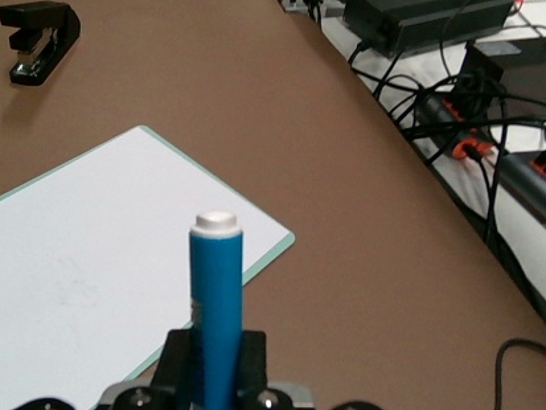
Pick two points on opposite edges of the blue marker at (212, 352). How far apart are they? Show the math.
True size ≈ 1.3 cm
Edges: (195, 352), (238, 352)
Size in pixels = 238 − 195 = 43 px
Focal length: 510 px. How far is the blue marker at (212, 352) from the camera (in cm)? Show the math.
Distance from the camera = focal length × true size / size in pixels = 510 × 1.3 / 43 = 15.4 cm
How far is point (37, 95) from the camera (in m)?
0.584
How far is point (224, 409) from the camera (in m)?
0.150
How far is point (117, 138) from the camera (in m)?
0.542
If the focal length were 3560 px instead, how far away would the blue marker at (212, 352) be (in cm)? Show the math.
Distance from the camera = focal length × true size / size in pixels = 3560 × 1.3 / 43 = 107.6 cm
